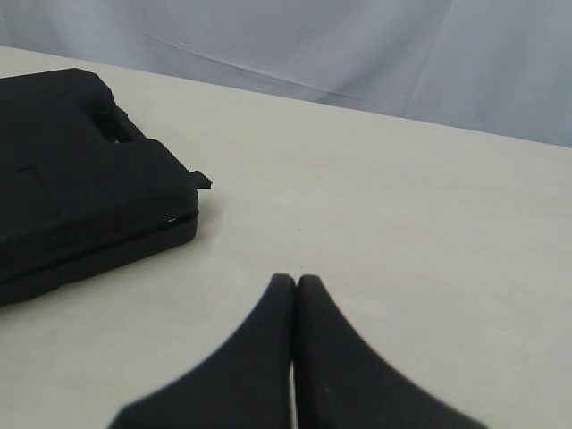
Q1. Need depth of the surface at [446, 97] from the camera. Answer in m. Leave out the unit.
A1. 0.917

Q2. Is the gap between the camera and the surface at [219, 397] smaller than 0.04 metres?
A2. no

Q3. the surface at [479, 189] further than 1 metre from cam
A3. no

Q4. What's the camera's distance to the surface at [377, 220], in m? Leave out the unit.
A4. 0.436

Q5. For this image, determine the depth of the surface at [342, 114]. Answer in m. Leave out the unit.
A5. 0.630

Q6. How far does the surface at [370, 35] lie from the point of view of this shot, in m? Leave out the unit.
A6. 0.916

Q7. Work out how far the surface at [229, 412] is from the camera's viewpoint. Answer in m. Leave out the unit.
A7. 0.056

